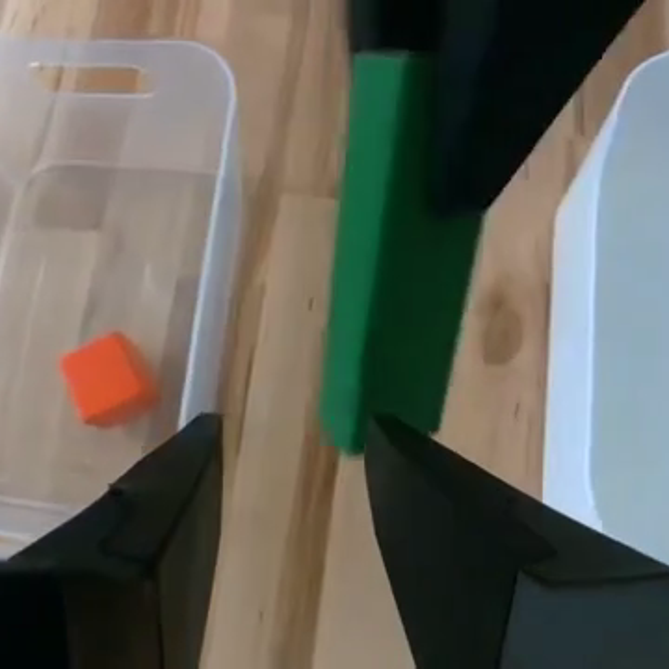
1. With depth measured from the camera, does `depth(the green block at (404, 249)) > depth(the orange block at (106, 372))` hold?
no
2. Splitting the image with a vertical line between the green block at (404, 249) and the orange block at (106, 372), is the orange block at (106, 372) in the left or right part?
left
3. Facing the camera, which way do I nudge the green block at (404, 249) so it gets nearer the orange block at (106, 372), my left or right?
right
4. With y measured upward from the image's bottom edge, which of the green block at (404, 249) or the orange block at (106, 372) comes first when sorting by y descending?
the green block
